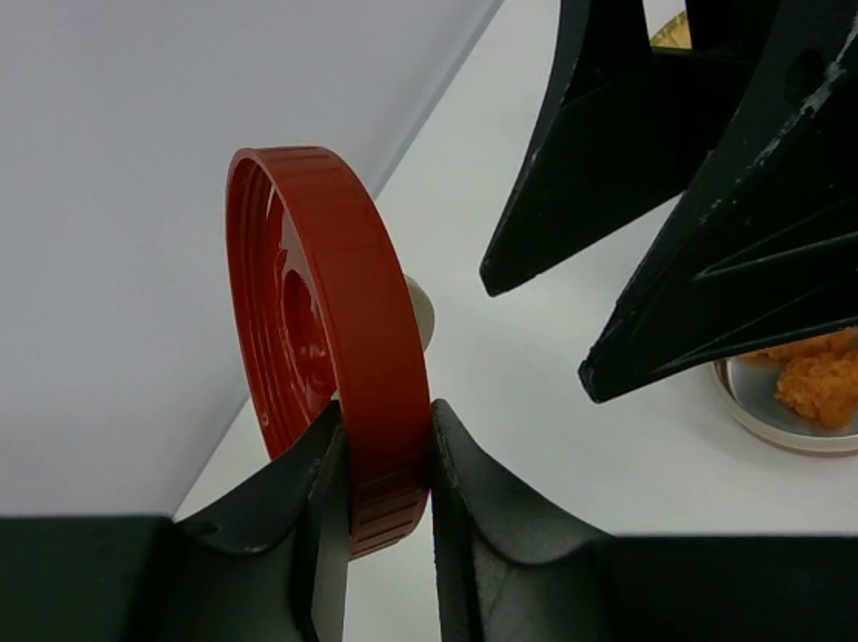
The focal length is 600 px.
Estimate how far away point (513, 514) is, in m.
0.078
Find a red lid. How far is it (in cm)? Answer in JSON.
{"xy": [325, 321], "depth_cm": 12.0}
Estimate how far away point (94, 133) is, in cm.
47.6
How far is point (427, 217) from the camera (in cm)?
61.0
